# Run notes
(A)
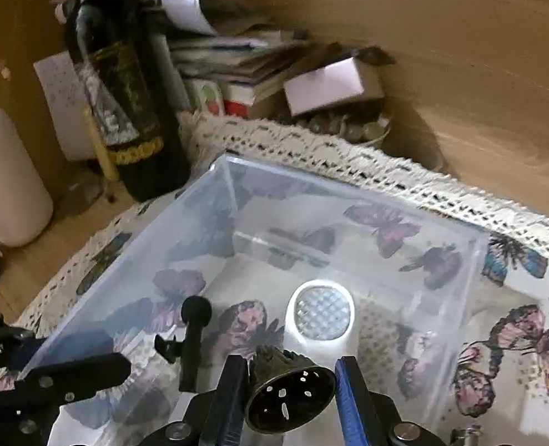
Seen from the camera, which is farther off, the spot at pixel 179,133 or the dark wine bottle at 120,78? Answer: The spot at pixel 179,133
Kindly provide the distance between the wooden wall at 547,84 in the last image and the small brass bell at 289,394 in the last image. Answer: 324 mm
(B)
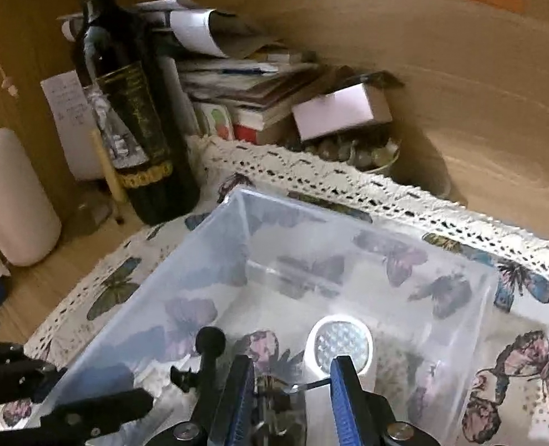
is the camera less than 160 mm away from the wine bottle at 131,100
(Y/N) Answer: N
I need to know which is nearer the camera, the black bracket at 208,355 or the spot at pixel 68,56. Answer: The black bracket at 208,355
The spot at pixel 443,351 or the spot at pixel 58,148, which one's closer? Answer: The spot at pixel 443,351
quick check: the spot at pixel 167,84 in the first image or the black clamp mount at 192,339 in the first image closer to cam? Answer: The black clamp mount at 192,339 in the first image
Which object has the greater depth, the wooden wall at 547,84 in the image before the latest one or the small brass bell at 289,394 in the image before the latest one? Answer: The wooden wall
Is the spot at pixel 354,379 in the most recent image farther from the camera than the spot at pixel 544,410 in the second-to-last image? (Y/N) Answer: N
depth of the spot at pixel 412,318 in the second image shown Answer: 201 mm
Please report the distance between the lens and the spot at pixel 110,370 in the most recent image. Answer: 150 mm
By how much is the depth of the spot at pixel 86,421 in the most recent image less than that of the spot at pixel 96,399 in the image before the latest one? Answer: 54 mm
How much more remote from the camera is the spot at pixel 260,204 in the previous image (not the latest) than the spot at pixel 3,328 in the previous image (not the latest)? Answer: 89 mm
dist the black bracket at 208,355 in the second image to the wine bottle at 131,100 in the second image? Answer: 212 mm
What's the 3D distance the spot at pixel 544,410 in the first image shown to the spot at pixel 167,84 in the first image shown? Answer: 393 mm
